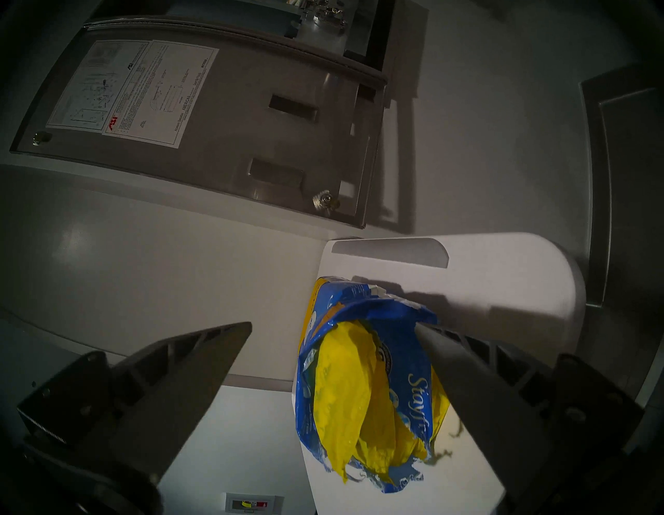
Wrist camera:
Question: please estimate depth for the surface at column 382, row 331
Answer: About 18.8 cm

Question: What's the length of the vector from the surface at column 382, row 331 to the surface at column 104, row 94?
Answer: About 54.7 cm

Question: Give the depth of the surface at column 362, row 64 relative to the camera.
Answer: About 43.5 cm

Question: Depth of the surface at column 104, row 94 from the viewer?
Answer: About 32.0 cm

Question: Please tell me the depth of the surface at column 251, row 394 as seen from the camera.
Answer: About 213.2 cm

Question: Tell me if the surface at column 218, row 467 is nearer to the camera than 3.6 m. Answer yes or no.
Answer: Yes

